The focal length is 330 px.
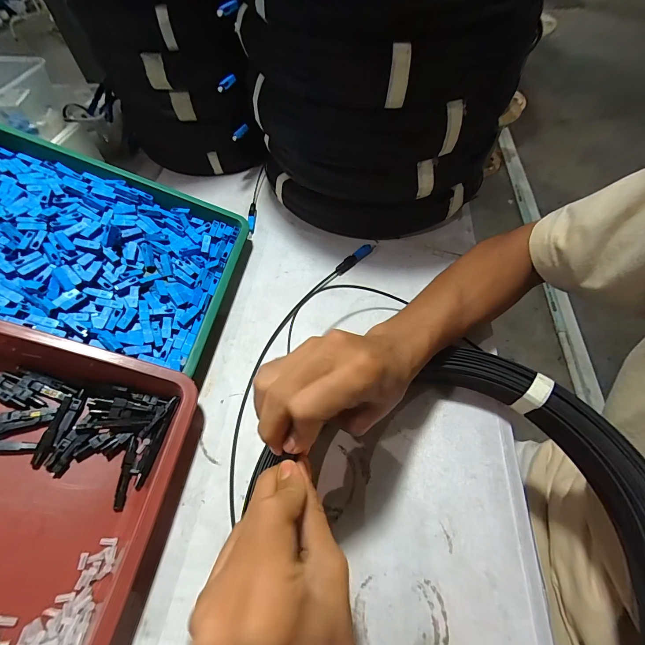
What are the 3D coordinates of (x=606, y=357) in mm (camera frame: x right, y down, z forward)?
(940, 117, 1090)

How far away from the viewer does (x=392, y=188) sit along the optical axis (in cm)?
38.5

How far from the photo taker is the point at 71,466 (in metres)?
0.28

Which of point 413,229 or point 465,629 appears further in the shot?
point 413,229

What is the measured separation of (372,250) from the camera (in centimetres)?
43.0

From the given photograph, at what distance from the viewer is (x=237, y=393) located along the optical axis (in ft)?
1.10

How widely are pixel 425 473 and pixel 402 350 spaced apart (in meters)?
0.12

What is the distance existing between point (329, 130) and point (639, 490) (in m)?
0.40

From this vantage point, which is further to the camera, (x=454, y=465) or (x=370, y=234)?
(x=370, y=234)

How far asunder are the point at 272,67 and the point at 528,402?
15.25 inches

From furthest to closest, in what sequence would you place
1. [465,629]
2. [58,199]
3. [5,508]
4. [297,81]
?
[58,199] → [297,81] → [5,508] → [465,629]

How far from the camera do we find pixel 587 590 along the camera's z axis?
0.29m

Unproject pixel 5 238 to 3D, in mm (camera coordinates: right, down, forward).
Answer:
(-325, -86, 338)

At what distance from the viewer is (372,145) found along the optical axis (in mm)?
336

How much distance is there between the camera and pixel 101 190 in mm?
393

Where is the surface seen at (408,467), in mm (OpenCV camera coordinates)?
(75, 127, 289)

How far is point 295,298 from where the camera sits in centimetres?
39.8

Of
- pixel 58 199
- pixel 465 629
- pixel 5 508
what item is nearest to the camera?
pixel 465 629

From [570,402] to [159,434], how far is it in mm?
356

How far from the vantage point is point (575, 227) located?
28.4cm

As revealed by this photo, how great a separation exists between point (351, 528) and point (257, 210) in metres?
0.42

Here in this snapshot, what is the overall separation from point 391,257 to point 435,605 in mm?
344

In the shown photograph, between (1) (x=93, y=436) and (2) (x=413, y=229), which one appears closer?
(1) (x=93, y=436)
